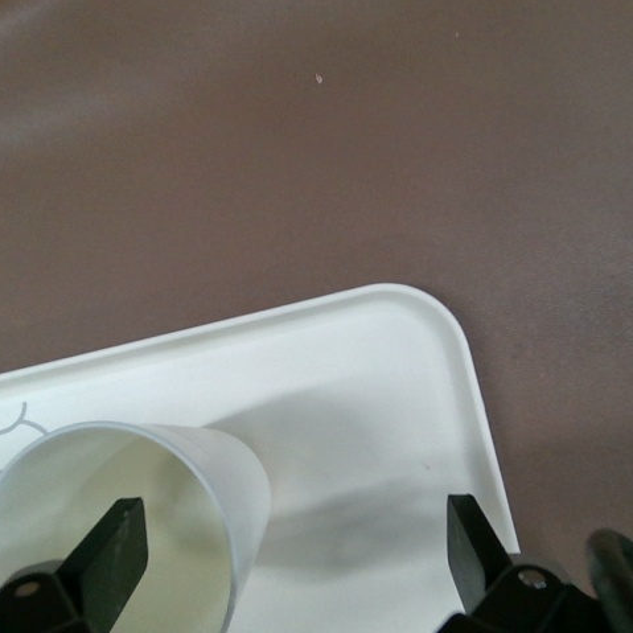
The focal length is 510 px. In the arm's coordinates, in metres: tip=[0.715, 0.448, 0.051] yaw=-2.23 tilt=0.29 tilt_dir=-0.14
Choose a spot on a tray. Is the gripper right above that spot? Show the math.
Tray: pixel (348, 389)
Spot straight below the gripper: (320, 476)
Gap right in the picture ≈ 0.012 m
Gap up in the picture ≈ 0.036 m
Picture right, in the arm's axes = (cos(yaw), sin(yaw)) = (cos(-2.23), sin(-2.23)) = (-0.612, -0.790)
Picture up, in the arm's axes = (-sin(yaw), cos(yaw)) = (0.790, -0.612)
Move = gap right · picture right + gap up · picture up = 0.012 · (-0.612, -0.790) + 0.036 · (0.790, -0.612) = (0.021, -0.032) m
Goal = tip + move = (0.715, 0.448) + (0.021, -0.032) = (0.736, 0.416) m
Length of the move = √(0.021² + (-0.032)²) = 0.038 m
Lined up (within 0.02 m)? 0.038 ≥ 0.02, so no
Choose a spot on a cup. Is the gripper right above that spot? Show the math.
Cup: pixel (208, 521)
Spot straight below the gripper: (320, 476)
Gap right in the picture ≈ -0.048 m
Gap up in the picture ≈ -0.018 m
Picture right, in the arm's axes = (cos(yaw), sin(yaw)) = (cos(-2.23), sin(-2.23)) = (-0.612, -0.790)
Picture up, in the arm's axes = (-sin(yaw), cos(yaw)) = (0.790, -0.612)
Move = gap right · picture right + gap up · picture up = -0.048 · (-0.612, -0.790) + (-0.018) · (0.790, -0.612) = (0.015, 0.049) m
Goal = tip + move = (0.715, 0.448) + (0.015, 0.049) = (0.730, 0.497) m
Length of the move = √(0.015² + 0.049²) = 0.051 m
Lined up (within 0.02 m)? 0.051 ≥ 0.02, so no
